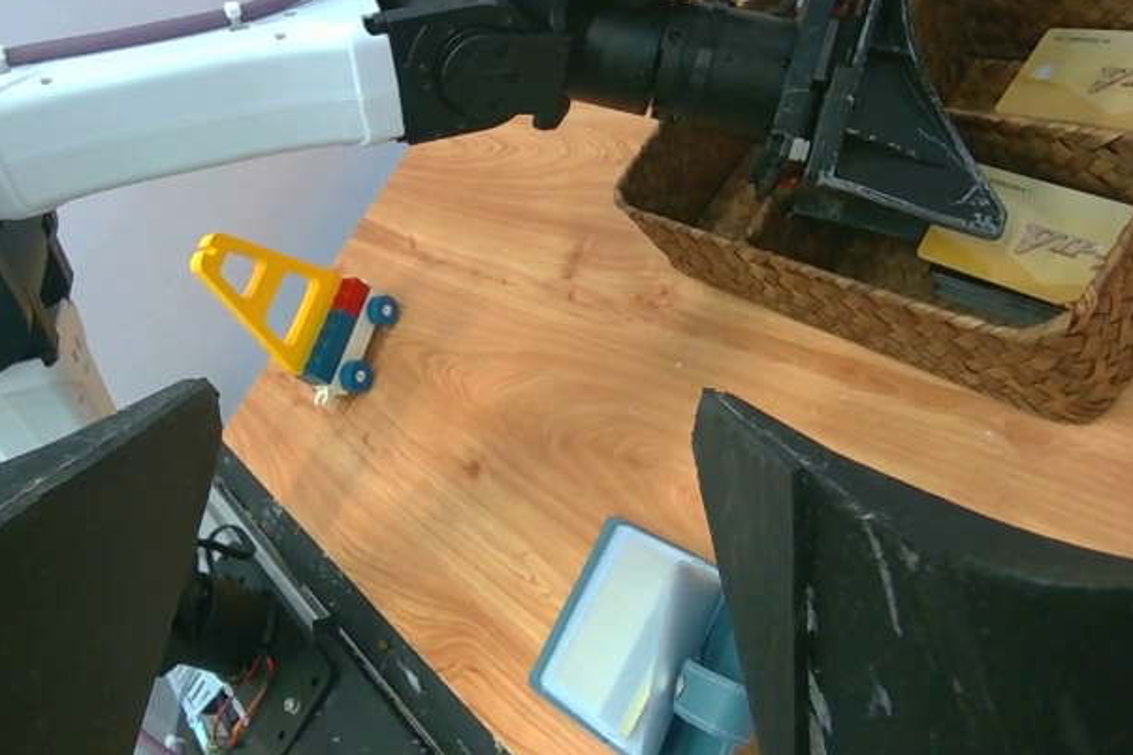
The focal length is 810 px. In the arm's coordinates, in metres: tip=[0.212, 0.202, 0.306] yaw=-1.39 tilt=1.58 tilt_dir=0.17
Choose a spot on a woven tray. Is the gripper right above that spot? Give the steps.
Woven tray: pixel (778, 279)
Going straight down, the gripper lands at: (922, 723)
Error right in the image ≈ 0.011 m (as if seen from straight overhead; perspective puts the point's pixel left of the landing spot)
Error up in the image ≈ 0.193 m
Image right, in the arm's axes = (cos(yaw), sin(yaw)) = (cos(-1.39), sin(-1.39)) = (0.180, -0.984)
Image up, in the arm's axes = (-sin(yaw), cos(yaw)) = (0.984, 0.180)
Move = error right * image right + error up * image up = 0.011 * (0.180, -0.984) + 0.193 * (0.984, 0.180) = (0.192, 0.024) m
New position = tip + move = (0.212, 0.202) + (0.192, 0.024) = (0.404, 0.226) m
Length of the move = sqrt(0.192^2 + 0.024^2) = 0.193 m
Lined up (within 0.02 m)? 0.193 >= 0.02, so no
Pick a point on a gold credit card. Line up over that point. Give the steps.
Gold credit card: pixel (1066, 224)
Going straight down, the gripper lands at: (922, 723)
Error right in the image ≈ 0.131 m
Error up in the image ≈ 0.170 m
Image right, in the arm's axes = (cos(yaw), sin(yaw)) = (cos(-1.39), sin(-1.39)) = (0.180, -0.984)
Image up, in the arm's axes = (-sin(yaw), cos(yaw)) = (0.984, 0.180)
Move = error right * image right + error up * image up = 0.131 * (0.180, -0.984) + 0.170 * (0.984, 0.180) = (0.191, -0.098) m
New position = tip + move = (0.212, 0.202) + (0.191, -0.098) = (0.403, 0.104) m
Length of the move = sqrt(0.191^2 + (-0.098)^2) = 0.215 m
Already lined up (within 0.02 m)? 0.215 >= 0.02, so no
